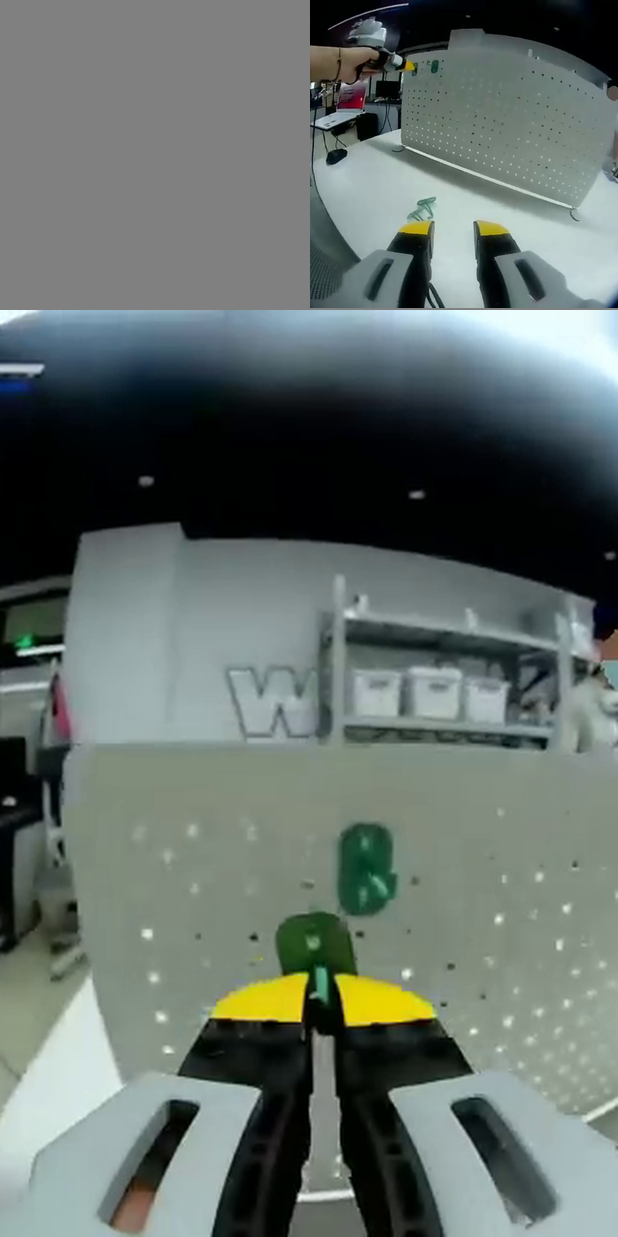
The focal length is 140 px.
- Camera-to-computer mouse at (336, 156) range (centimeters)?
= 32.6
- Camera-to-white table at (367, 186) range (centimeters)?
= 28.2
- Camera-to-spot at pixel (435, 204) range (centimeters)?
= 28.8
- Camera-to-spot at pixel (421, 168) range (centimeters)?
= 40.8
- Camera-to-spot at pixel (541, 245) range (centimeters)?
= 20.9
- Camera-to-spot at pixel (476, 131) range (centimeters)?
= 37.8
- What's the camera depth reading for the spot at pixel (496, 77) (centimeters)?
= 30.4
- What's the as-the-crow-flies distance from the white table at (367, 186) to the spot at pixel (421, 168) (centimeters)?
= 17.8
